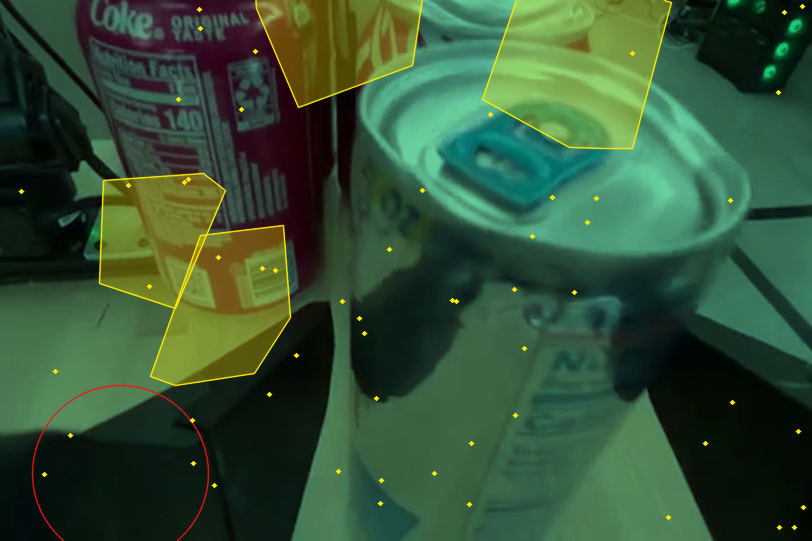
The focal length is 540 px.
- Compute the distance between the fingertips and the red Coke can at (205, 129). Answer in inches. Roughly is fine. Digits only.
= 4
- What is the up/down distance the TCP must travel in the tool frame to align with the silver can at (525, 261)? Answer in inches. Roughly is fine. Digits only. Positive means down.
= -1
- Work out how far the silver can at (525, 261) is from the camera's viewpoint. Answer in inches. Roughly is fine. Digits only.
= 3
